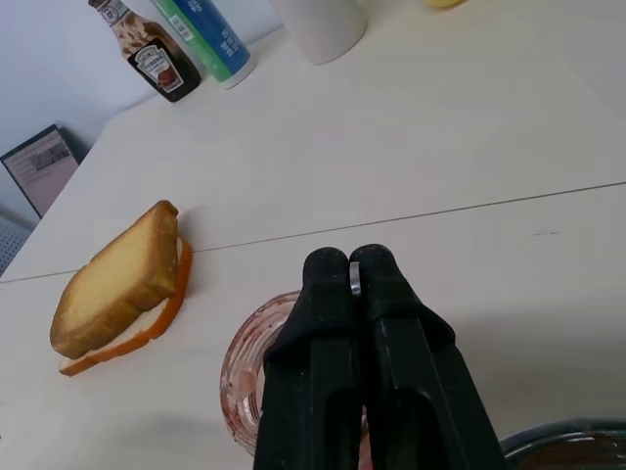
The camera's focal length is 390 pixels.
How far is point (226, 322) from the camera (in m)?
0.270
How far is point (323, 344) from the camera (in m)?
0.063
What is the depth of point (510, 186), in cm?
21.1
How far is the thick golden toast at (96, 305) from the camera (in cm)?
32.5
